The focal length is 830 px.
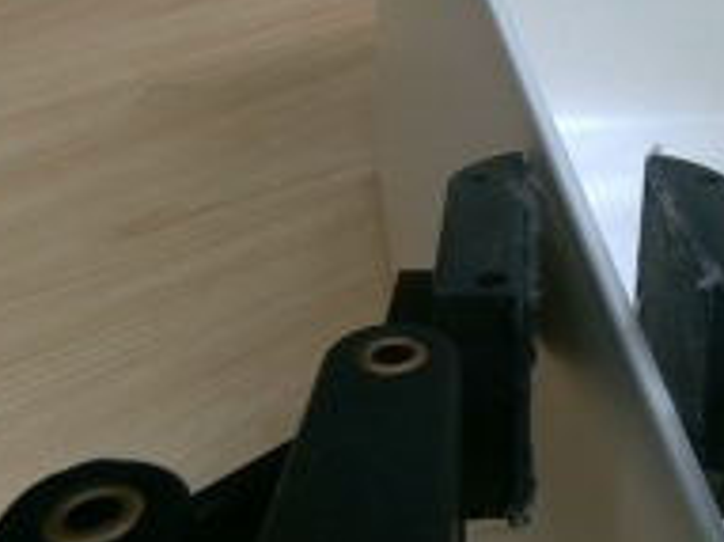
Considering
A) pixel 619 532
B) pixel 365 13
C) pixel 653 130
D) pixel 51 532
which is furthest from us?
pixel 365 13

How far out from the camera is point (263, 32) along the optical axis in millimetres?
346

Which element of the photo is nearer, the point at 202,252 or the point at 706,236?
the point at 706,236

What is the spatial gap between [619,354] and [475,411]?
0.016 meters

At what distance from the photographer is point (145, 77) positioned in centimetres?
32.4

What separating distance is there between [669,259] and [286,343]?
173 mm

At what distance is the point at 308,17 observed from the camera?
353 millimetres

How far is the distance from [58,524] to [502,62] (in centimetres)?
8.7

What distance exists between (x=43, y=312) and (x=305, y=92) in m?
0.123

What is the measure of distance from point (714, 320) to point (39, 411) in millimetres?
202

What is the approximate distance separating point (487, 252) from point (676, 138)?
23.9 cm

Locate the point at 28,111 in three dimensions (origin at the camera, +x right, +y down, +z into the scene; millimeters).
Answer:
(-115, -57, 309)

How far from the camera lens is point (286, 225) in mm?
277

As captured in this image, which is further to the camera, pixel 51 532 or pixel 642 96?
pixel 642 96

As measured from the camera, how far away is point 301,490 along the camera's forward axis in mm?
60

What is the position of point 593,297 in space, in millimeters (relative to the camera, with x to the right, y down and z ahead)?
(25, 3, 87)

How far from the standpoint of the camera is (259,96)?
0.318 meters

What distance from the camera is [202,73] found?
32.6 centimetres

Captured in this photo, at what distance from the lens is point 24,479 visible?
22.4 centimetres

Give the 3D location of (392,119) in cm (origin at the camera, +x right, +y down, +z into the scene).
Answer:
(0.9, -4.5, 24.5)

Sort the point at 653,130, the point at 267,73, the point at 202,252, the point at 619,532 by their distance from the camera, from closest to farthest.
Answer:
1. the point at 619,532
2. the point at 202,252
3. the point at 653,130
4. the point at 267,73

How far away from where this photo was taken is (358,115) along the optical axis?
314 millimetres
